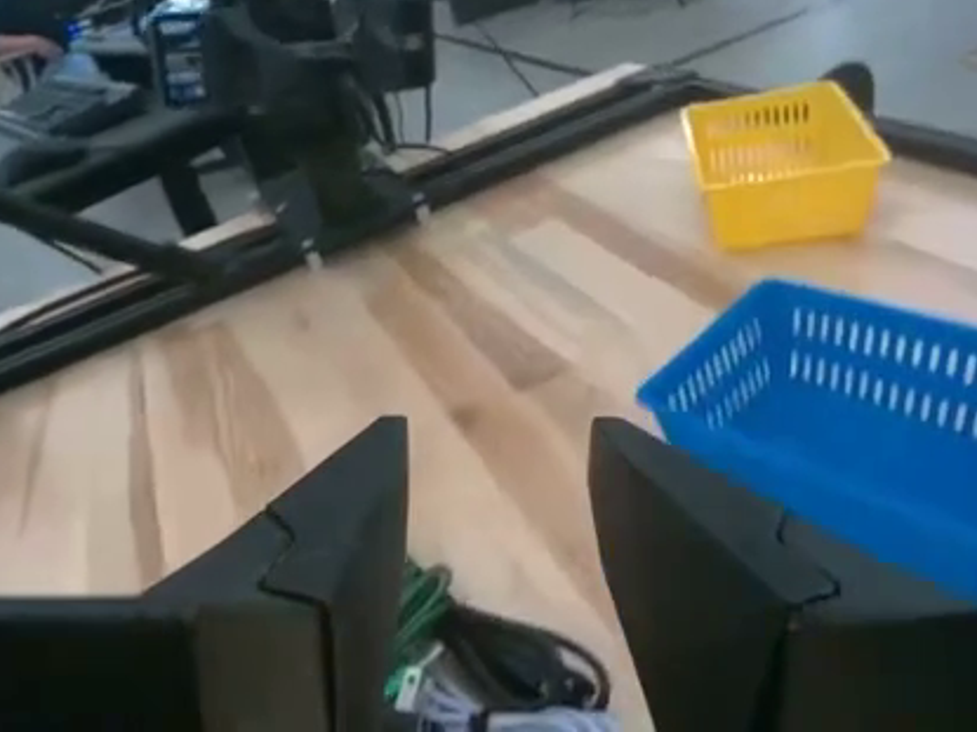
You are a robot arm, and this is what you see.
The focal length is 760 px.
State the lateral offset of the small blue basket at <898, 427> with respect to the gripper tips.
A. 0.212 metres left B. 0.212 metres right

B

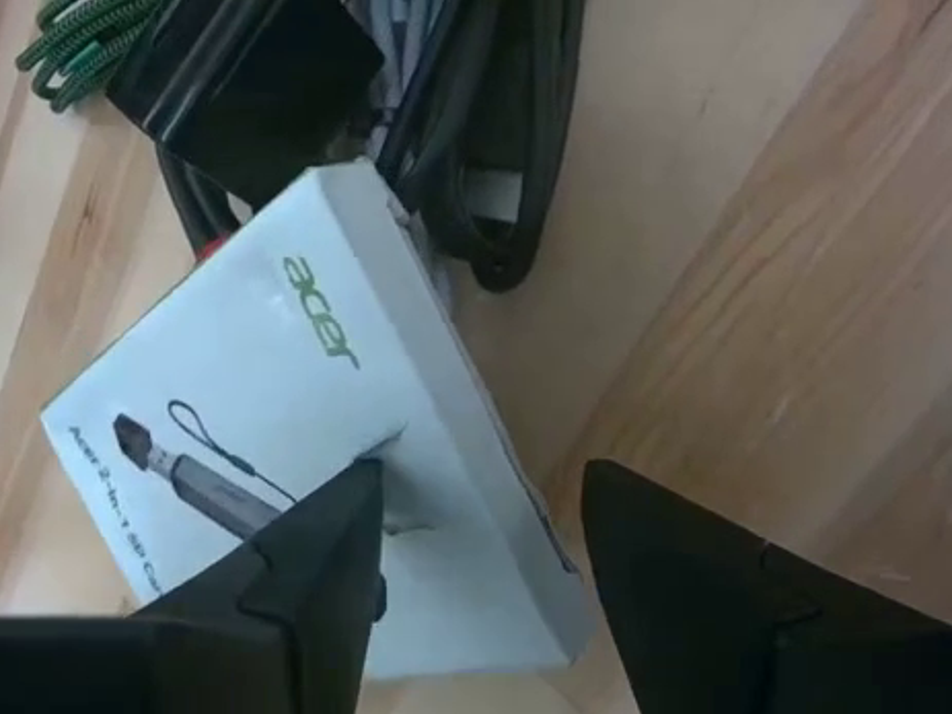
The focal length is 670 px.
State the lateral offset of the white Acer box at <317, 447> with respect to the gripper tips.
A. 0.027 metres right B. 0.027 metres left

B

